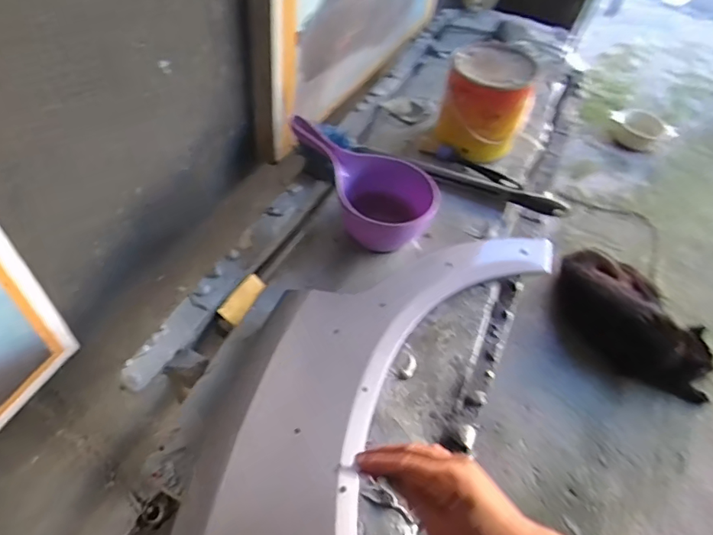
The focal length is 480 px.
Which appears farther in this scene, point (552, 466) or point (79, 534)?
point (552, 466)

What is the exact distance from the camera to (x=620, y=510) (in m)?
1.515

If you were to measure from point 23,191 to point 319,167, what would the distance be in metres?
0.522

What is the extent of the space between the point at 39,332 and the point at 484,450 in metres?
1.353

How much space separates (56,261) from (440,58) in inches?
39.91

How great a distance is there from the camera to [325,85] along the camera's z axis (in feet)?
3.286

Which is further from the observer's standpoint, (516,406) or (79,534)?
(516,406)

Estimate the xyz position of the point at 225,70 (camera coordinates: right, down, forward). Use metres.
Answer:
(-0.211, -0.318, 0.765)

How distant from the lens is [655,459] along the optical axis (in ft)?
5.412

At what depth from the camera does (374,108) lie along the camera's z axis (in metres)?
1.093

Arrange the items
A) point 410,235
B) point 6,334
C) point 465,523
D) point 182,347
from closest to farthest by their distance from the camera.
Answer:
point 465,523 < point 6,334 < point 182,347 < point 410,235

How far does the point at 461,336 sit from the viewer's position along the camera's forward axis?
0.729 meters

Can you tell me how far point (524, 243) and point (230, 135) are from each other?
0.546 meters

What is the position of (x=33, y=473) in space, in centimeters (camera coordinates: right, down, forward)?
(-55.0, 35.1, 77.7)

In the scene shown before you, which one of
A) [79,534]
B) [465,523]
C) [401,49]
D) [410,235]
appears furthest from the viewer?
[401,49]

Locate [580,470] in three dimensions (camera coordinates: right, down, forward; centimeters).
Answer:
(68.7, 62.8, 157.4)

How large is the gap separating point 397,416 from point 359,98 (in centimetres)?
77.6

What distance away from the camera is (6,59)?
17.71 inches

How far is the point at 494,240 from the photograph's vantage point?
0.834 metres

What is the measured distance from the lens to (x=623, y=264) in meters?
2.160

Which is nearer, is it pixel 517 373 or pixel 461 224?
pixel 461 224

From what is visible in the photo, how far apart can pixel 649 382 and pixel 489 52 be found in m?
1.400

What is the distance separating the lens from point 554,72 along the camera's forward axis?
126.8 centimetres
